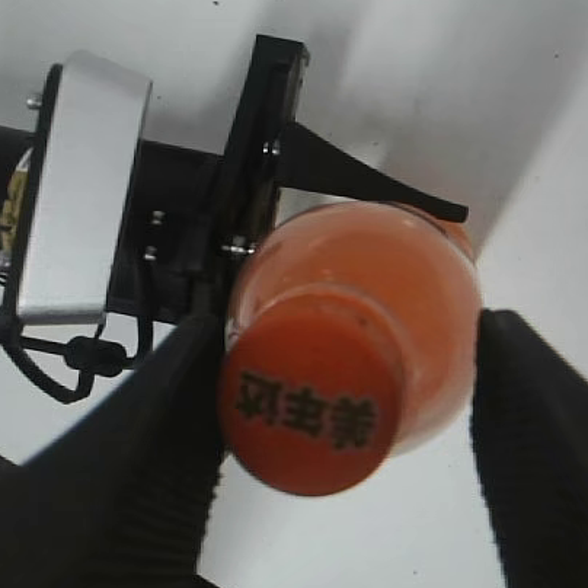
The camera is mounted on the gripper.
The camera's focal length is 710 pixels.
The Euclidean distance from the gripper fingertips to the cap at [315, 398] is 1.8 centimeters.
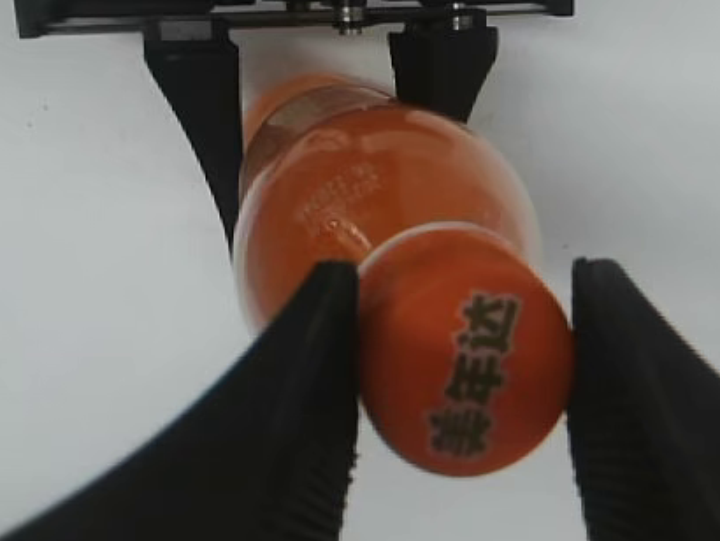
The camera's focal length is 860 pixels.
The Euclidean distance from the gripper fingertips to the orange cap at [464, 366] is 1.2 centimeters.
